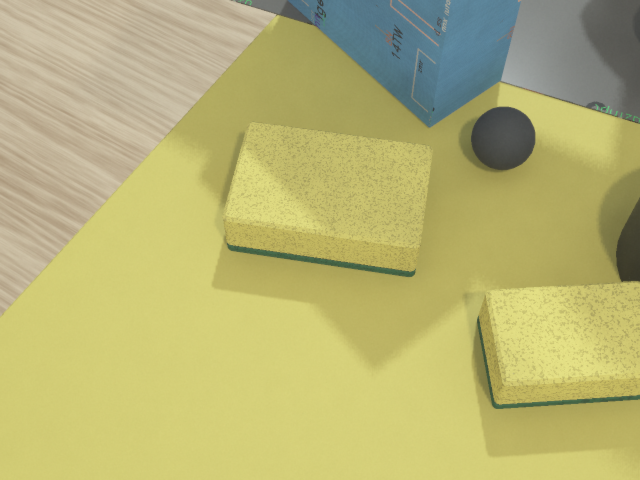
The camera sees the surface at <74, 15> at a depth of 157.8 centimetres.
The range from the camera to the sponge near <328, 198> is 51.7 centimetres.
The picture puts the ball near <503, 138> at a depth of 54.1 centimetres.
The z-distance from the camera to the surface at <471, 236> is 54.6 centimetres.
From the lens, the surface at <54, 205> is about 136.5 centimetres away.
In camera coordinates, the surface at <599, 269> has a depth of 53.4 centimetres.
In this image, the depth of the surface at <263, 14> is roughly 158.0 centimetres.
